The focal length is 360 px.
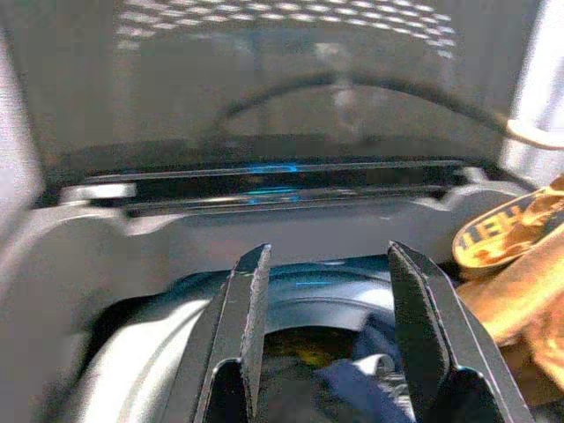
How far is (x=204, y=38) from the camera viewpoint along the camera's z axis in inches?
10.16

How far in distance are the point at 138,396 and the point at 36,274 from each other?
14.1 centimetres

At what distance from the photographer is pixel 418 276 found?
0.09 m

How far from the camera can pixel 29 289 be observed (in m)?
0.21

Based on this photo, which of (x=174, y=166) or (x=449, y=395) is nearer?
(x=449, y=395)

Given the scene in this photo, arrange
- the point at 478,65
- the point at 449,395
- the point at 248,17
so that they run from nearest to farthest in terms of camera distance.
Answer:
the point at 449,395
the point at 248,17
the point at 478,65

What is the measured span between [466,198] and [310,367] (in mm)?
238

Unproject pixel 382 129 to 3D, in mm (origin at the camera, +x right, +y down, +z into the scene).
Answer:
(92, -77, 338)

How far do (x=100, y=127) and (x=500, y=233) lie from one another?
33.4cm

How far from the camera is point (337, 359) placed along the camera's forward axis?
1.354 ft

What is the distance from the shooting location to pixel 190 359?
68 mm

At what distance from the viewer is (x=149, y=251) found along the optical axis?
277 mm

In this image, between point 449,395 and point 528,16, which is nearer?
point 449,395

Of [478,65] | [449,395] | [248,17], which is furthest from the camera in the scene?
[478,65]

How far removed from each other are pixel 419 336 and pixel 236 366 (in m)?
0.04

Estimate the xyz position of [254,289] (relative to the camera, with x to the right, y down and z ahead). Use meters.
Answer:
(-0.007, 0.018, 0.083)

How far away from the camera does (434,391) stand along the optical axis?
7.1cm

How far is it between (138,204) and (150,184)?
0.059 ft

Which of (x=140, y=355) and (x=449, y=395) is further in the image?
(x=140, y=355)

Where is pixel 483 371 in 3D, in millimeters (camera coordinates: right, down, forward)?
(36, 29, 64)

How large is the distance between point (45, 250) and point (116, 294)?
7.4 centimetres

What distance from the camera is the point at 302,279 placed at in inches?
15.98

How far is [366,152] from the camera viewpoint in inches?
13.74
